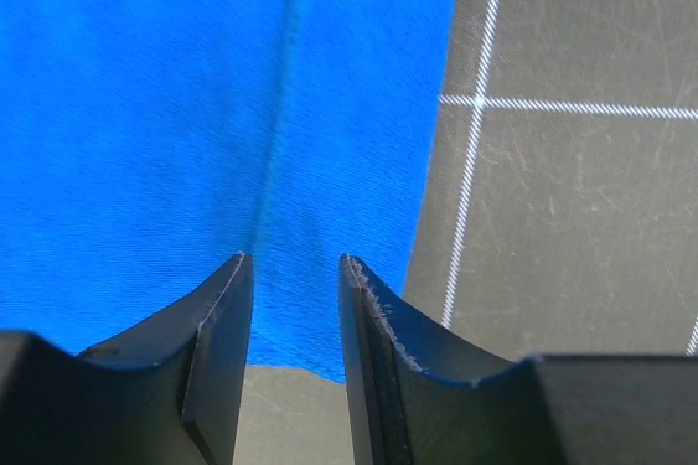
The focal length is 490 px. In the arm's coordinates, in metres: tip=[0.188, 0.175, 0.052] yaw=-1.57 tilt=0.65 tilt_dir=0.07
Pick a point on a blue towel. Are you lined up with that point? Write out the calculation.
Blue towel: pixel (148, 98)
Spot straight below the gripper: (300, 239)
Error right in the picture ≈ -0.057 m
Error up in the picture ≈ 0.052 m
Picture right, in the arm's axes = (cos(yaw), sin(yaw)) = (cos(-1.57), sin(-1.57)) = (0.001, -1.000)
Picture up, in the arm's axes = (-sin(yaw), cos(yaw)) = (1.000, 0.001)
Move = error right × picture right + error up × picture up = -0.057 × (0.001, -1.000) + 0.052 × (1.000, 0.001) = (0.052, 0.057) m
New position = tip + move = (0.188, 0.175) + (0.052, 0.057) = (0.240, 0.232) m
Distance to move = √(0.052² + 0.057²) = 0.077 m
Lined up (within 0.02 m)? 0.077 ≥ 0.02, so no
